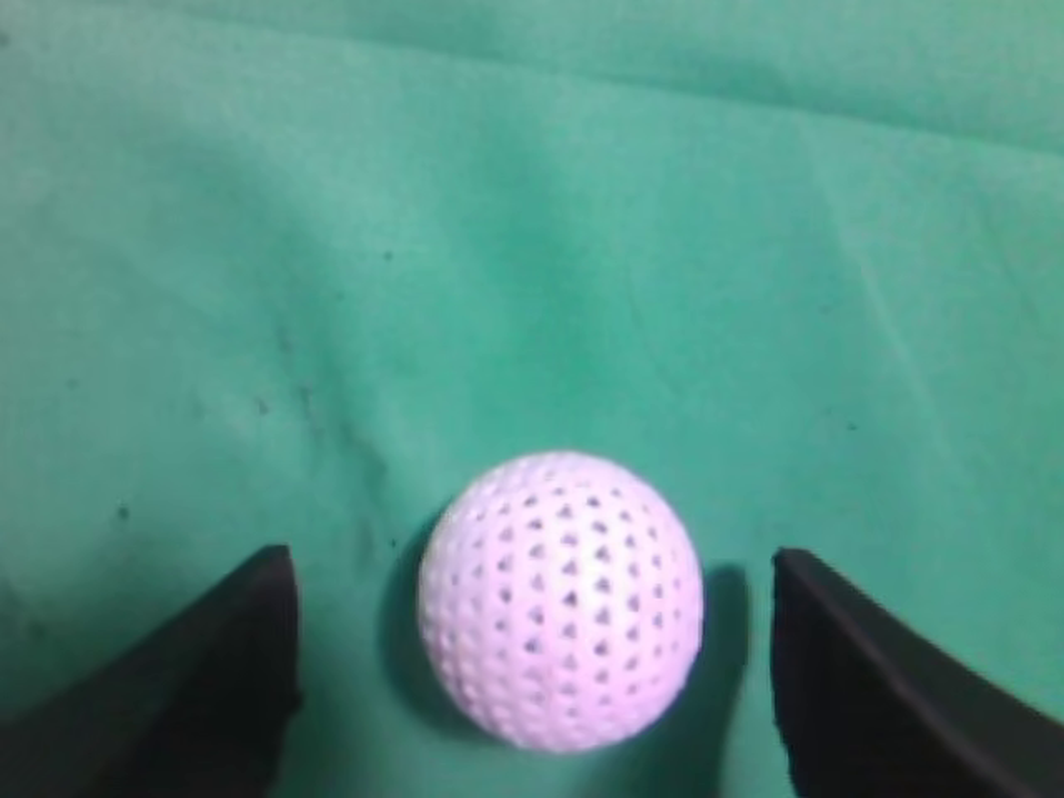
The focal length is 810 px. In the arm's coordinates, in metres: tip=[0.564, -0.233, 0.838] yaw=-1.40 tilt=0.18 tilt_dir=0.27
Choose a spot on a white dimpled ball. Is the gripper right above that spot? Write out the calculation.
White dimpled ball: pixel (561, 600)
Spot straight below the gripper: (527, 540)
Error right in the picture ≈ 0.004 m
Error up in the picture ≈ 0.001 m
Picture right, in the arm's axes = (cos(yaw), sin(yaw)) = (cos(-1.40), sin(-1.40)) = (0.170, -0.985)
Picture up, in the arm's axes = (-sin(yaw), cos(yaw)) = (0.985, 0.170)
Move = error right · picture right + error up · picture up = 0.004 · (0.170, -0.985) + 0.001 · (0.985, 0.170) = (0.002, -0.004) m
New position = tip + move = (0.564, -0.233) + (0.002, -0.004) = (0.566, -0.237) m
Length of the move = √(0.002² + (-0.004)²) = 0.004 m
Lined up (within 0.02 m)? 0.004 < 0.02, so yes
